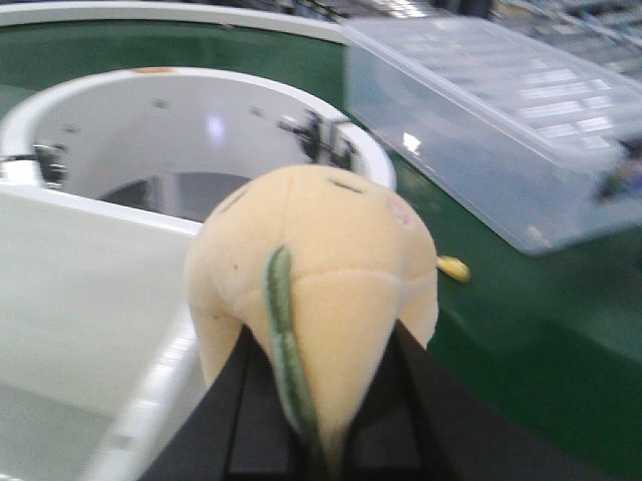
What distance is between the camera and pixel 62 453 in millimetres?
415

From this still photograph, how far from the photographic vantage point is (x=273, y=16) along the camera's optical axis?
1.557 metres

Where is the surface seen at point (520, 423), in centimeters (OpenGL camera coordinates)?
(19.7, -19.5, -49.3)

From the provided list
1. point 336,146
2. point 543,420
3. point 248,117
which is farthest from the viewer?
point 248,117

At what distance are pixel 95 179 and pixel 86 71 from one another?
0.936ft

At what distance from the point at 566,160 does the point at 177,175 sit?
2.709 feet

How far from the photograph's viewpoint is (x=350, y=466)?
0.082 m

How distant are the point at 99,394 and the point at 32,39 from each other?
1.125 meters

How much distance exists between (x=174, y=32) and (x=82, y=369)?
1225mm

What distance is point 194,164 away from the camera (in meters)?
1.145

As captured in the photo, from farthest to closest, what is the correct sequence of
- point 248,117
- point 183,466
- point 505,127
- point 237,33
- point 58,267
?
point 237,33
point 248,117
point 505,127
point 58,267
point 183,466

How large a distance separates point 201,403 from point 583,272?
28.85 inches

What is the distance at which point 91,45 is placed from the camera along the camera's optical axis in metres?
1.240

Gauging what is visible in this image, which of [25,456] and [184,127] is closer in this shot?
[25,456]

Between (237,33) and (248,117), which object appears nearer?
(248,117)

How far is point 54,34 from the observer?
1276 millimetres

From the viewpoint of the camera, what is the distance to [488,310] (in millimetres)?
620

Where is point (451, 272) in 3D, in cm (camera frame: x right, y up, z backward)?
(17.5, -6.2, -65.9)

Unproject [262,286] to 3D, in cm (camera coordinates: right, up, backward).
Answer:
(-1.2, -1.2, -9.9)

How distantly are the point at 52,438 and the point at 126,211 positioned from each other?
23.2 centimetres

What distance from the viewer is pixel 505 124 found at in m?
0.675

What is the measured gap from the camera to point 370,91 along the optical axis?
3.240 feet
